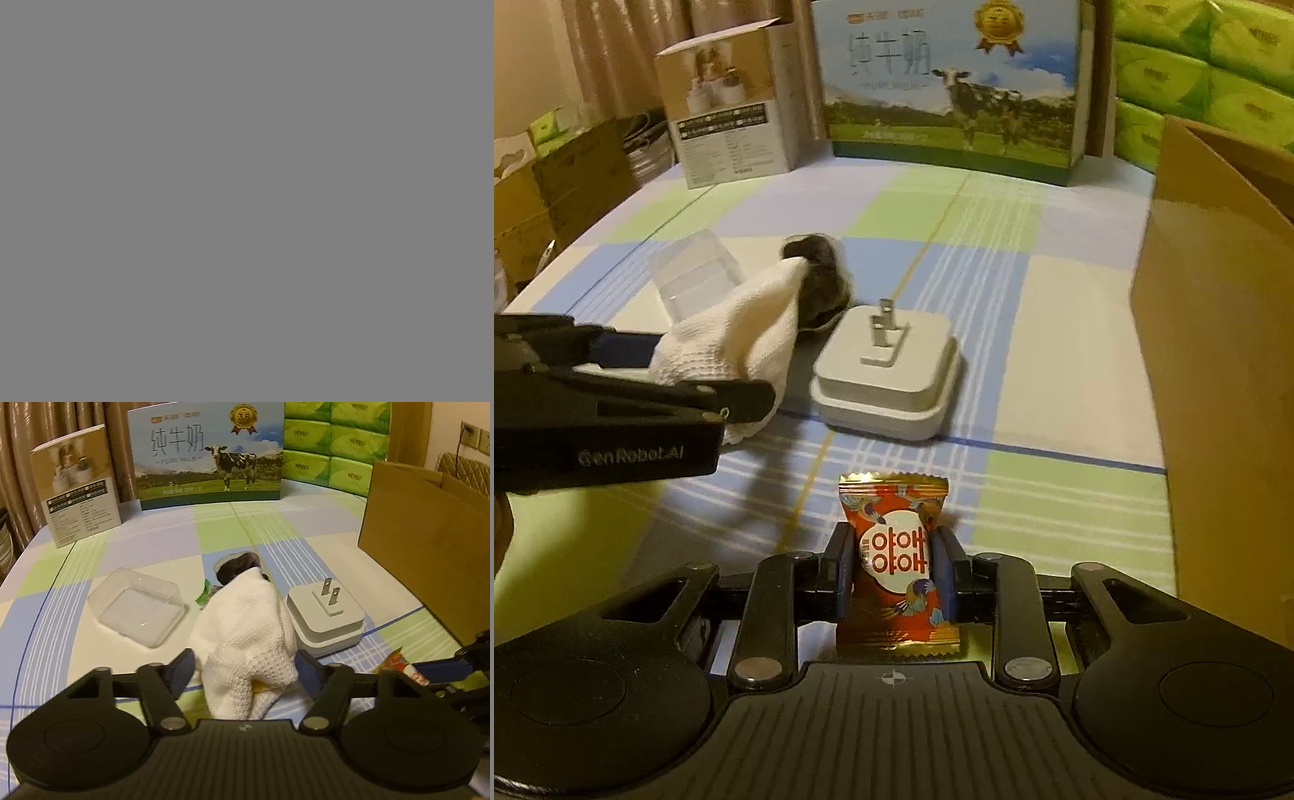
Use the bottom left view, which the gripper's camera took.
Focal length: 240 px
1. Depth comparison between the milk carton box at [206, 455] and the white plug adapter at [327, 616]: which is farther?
The milk carton box.
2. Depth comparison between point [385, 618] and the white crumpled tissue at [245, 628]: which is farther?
Point [385, 618].
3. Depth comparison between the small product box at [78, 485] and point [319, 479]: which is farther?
Point [319, 479].
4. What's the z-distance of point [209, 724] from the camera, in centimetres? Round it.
Approximately 6 cm.
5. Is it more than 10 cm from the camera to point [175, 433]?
Yes.
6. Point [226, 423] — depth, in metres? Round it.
Approximately 0.33 m.
